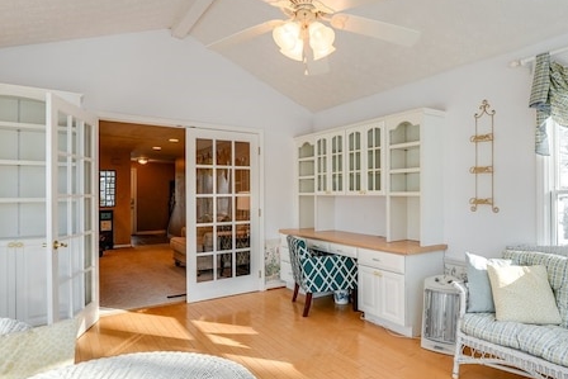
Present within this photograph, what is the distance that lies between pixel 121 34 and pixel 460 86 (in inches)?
141

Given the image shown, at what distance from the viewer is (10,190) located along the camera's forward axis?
11.9 ft

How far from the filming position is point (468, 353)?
283 cm

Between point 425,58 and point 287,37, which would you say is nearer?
point 287,37

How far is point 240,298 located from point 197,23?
3221mm

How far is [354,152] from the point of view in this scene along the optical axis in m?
4.21

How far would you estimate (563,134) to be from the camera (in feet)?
8.88

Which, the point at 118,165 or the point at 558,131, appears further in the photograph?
the point at 118,165

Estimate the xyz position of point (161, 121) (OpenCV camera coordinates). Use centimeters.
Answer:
(-137, -78, 446)

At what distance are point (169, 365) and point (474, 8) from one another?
3021mm

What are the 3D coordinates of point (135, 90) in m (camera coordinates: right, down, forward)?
(-1.62, -1.09, 4.33)

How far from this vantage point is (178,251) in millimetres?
6710

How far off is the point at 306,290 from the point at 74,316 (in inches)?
83.0

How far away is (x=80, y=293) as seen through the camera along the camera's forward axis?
3703mm

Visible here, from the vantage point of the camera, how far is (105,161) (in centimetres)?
976

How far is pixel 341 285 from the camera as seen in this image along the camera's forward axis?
12.6 feet

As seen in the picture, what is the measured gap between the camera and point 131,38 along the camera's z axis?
14.1ft

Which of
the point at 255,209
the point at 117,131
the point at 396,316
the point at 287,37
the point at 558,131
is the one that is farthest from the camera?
the point at 117,131

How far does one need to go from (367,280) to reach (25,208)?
327cm

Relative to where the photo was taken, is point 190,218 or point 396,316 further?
point 190,218

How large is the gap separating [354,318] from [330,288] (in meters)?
0.39

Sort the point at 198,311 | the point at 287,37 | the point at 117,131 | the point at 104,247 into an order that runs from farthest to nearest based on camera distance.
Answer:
1. the point at 104,247
2. the point at 117,131
3. the point at 198,311
4. the point at 287,37

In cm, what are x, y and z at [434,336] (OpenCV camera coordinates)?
(124, 121, 292)
